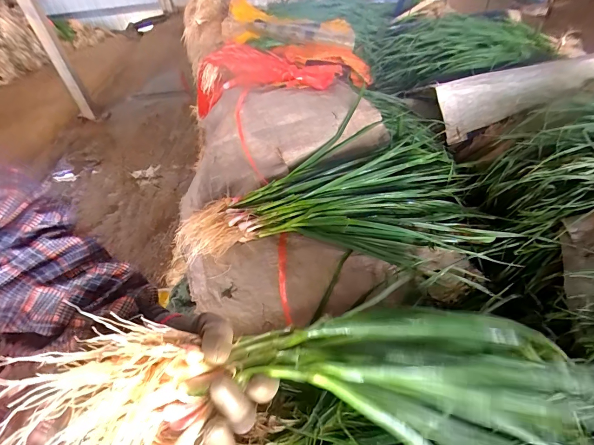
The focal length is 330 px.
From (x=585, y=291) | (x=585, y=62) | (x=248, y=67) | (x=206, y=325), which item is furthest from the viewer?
(x=248, y=67)

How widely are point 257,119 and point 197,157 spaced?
131.1 centimetres

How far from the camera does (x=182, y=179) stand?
195.3 centimetres

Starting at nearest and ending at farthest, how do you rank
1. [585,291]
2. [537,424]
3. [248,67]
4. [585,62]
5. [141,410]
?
[141,410] → [537,424] → [585,291] → [585,62] → [248,67]

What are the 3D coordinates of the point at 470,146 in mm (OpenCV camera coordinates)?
(441, -195, 846)

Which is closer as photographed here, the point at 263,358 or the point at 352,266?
the point at 263,358

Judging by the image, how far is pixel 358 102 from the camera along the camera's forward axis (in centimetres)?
82.3

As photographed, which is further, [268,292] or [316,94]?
[316,94]

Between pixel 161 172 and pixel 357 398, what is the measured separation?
1.990 meters

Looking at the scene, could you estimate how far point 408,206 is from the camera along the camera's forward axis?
680mm

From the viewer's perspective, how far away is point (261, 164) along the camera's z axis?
2.594ft

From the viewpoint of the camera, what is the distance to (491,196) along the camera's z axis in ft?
2.322

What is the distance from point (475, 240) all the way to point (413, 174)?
0.186 metres

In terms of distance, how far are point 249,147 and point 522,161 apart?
592 millimetres

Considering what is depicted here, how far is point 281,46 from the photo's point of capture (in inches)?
44.00

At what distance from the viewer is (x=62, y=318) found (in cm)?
30.4

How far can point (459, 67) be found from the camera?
0.910 metres

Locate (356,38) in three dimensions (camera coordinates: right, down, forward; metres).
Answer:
(0.200, -0.623, 1.121)

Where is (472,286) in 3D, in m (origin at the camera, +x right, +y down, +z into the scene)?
(0.329, 0.120, 0.620)

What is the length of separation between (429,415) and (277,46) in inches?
45.01

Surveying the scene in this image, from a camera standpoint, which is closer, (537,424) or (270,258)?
(537,424)

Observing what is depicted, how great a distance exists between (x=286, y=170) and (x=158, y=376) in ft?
1.893

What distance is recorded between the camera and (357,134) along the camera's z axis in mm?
789
